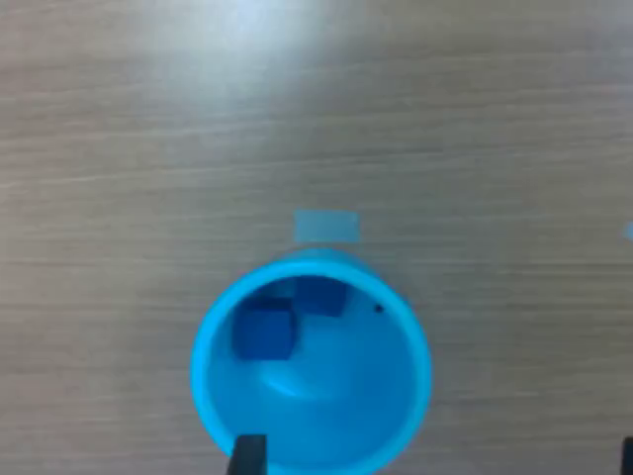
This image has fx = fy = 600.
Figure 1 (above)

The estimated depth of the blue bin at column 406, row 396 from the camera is 10.3 in.
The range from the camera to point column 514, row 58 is 11.5 in.
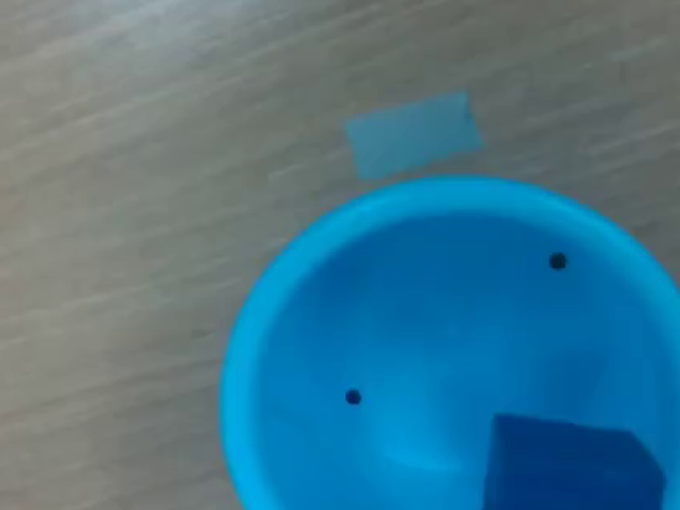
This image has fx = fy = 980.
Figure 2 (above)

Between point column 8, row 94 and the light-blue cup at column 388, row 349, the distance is 4.8 in.
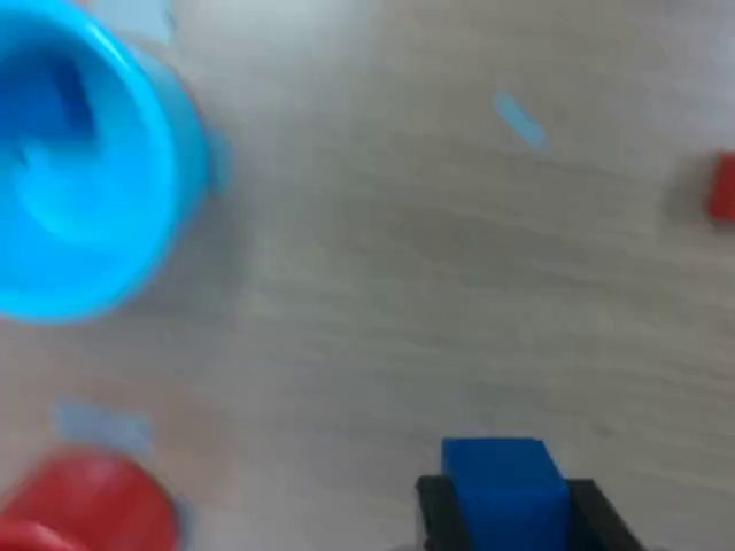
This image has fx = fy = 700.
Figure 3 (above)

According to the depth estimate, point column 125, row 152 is 11.4 in from the camera.
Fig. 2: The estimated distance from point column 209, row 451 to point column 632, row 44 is 6.4 in.
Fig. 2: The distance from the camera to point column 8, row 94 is 10.6 in.
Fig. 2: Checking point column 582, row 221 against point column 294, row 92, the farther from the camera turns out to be point column 294, row 92.
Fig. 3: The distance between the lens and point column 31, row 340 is 12.5 in.
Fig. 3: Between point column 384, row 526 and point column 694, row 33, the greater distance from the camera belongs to point column 384, row 526.
